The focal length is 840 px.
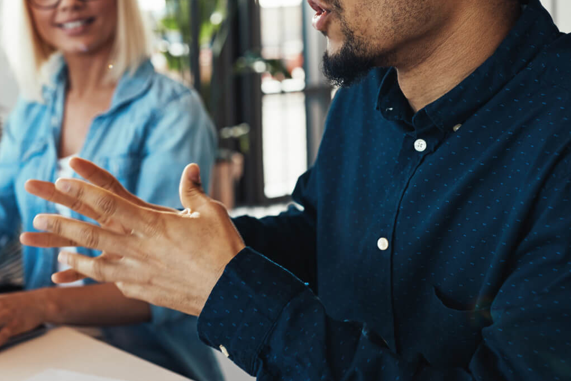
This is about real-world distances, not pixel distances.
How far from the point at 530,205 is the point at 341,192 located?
0.34 metres

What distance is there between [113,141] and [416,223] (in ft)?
2.91

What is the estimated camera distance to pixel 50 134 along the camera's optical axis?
69.8 inches

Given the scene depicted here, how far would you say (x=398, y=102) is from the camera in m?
1.05

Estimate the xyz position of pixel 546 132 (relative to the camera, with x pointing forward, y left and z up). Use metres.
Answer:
(0.85, -0.26, 0.06)

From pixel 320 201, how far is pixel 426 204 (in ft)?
0.82

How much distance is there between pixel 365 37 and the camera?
3.15 ft

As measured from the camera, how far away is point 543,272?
78 cm

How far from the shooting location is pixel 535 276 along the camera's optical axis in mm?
788

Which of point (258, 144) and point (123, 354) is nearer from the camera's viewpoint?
point (123, 354)

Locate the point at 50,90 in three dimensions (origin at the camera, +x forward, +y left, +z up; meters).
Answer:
(1.84, 0.52, 0.22)

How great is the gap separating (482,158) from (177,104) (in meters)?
0.88

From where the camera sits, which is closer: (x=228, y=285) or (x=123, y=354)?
(x=228, y=285)

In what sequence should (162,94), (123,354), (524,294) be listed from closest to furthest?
(524,294) → (123,354) → (162,94)

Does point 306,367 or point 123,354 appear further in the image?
point 123,354

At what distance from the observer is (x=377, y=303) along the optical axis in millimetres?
1051

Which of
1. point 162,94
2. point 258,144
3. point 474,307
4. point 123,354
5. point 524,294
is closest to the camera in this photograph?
point 524,294

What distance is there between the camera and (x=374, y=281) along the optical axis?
1.05 metres

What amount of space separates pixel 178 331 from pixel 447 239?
0.72 m

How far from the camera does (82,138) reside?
70.2 inches

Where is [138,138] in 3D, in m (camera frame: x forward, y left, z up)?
(1.67, 0.29, 0.10)

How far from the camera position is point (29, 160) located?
70.2 inches

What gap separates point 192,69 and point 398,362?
2.57 meters
